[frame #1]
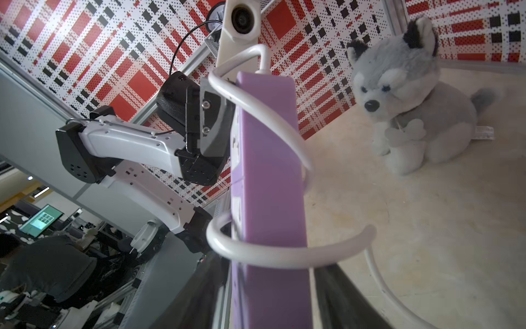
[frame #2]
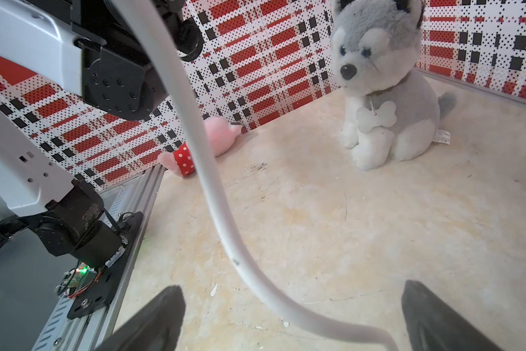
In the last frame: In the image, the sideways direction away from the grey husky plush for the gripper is left.
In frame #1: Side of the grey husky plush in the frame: right.
